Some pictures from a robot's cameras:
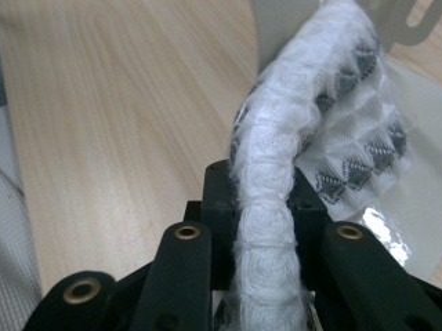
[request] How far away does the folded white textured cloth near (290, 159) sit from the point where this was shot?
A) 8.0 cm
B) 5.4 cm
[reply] A
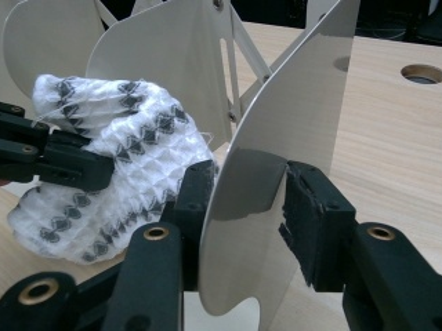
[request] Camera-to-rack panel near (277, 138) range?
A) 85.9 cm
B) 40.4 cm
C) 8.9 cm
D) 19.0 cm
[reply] C
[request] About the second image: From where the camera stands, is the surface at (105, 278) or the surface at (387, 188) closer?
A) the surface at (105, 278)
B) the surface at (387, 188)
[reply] A
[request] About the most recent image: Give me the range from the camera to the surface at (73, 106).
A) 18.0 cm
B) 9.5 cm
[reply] A
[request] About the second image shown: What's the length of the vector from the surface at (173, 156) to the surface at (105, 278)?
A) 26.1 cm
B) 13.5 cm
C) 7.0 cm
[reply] B
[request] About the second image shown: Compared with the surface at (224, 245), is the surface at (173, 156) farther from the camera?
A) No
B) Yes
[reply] B
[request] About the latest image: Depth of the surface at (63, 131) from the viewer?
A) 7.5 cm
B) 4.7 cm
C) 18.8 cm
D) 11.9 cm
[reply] C
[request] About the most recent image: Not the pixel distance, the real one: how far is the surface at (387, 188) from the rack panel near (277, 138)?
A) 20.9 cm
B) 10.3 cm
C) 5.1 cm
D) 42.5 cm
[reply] A
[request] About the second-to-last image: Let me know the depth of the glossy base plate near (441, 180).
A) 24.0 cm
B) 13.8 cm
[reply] B
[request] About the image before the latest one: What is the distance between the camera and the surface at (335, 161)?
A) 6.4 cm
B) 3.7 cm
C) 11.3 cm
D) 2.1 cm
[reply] C
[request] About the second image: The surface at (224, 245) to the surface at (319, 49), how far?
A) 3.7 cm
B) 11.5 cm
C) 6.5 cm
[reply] C
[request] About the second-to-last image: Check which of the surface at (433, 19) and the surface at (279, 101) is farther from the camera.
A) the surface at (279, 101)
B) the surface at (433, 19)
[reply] B
